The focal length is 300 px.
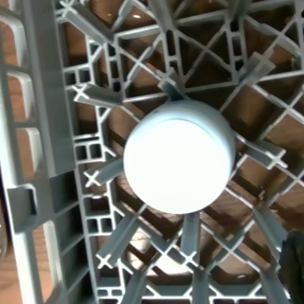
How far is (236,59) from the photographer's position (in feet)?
0.786

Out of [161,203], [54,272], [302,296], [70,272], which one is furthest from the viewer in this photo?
[70,272]

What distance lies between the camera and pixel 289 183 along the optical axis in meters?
0.235

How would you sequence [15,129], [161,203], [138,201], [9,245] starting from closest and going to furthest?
[161,203] < [15,129] < [138,201] < [9,245]

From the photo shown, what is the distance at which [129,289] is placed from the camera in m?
0.258

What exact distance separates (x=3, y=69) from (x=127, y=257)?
19.3 cm

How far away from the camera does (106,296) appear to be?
27.5 centimetres

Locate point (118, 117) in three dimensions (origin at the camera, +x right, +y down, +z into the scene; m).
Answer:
(-0.030, -0.031, 0.269)

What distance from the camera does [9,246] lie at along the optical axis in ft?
0.991

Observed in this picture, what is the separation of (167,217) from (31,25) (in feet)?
0.645

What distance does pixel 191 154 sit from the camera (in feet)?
0.515

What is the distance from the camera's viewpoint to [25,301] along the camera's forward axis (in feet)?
0.631

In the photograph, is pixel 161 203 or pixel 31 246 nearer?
pixel 161 203

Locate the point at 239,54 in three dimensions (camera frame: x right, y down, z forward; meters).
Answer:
(0.068, -0.076, 0.242)

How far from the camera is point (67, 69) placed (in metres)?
0.260

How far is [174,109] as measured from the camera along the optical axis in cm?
16.1

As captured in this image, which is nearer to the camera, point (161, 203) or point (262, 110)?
point (161, 203)

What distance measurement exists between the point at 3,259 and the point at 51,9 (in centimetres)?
25.1

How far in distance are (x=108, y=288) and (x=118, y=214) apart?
6.8cm

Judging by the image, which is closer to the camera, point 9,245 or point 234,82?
point 234,82

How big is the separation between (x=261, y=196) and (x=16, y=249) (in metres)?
0.194

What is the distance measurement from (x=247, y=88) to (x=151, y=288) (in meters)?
0.190

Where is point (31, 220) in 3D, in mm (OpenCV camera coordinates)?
(-84, 48, 203)
